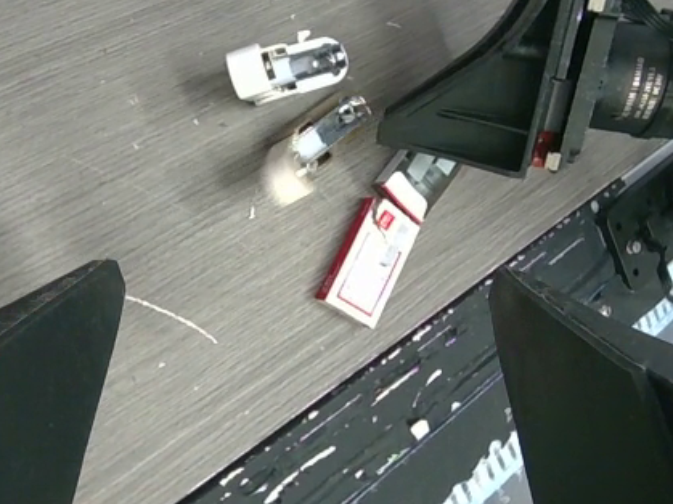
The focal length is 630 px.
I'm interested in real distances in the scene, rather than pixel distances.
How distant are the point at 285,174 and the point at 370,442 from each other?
17.2cm

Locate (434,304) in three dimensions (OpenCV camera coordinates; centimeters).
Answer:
(6.3, 3.3, 41.0)

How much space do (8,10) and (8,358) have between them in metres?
0.252

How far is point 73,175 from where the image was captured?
301 millimetres

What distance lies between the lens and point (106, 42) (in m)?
0.305

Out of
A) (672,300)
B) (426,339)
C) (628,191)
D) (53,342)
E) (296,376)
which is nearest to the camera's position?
(53,342)

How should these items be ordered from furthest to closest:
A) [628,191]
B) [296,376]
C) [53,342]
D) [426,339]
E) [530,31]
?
[628,191] > [426,339] > [296,376] > [530,31] > [53,342]

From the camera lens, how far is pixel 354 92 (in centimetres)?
37.5

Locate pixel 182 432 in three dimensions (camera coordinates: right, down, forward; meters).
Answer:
(-0.081, 0.094, 0.334)

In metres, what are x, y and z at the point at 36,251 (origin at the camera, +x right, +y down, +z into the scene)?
(-0.143, 0.000, 0.295)

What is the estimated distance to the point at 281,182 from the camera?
13.36 inches

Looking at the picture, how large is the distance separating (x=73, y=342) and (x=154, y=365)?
21.3 cm

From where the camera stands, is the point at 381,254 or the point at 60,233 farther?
the point at 381,254

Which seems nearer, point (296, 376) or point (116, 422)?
point (116, 422)

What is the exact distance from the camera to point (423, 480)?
1.338 feet

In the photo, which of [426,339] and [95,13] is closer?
[95,13]

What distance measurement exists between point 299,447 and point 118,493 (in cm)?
10.1

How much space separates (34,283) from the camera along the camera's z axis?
0.295 meters

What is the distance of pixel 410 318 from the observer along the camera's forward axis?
1.317ft

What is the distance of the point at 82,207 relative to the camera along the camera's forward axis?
304mm

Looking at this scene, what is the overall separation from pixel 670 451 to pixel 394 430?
330mm

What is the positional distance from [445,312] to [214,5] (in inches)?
9.29

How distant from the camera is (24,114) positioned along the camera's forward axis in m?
0.288
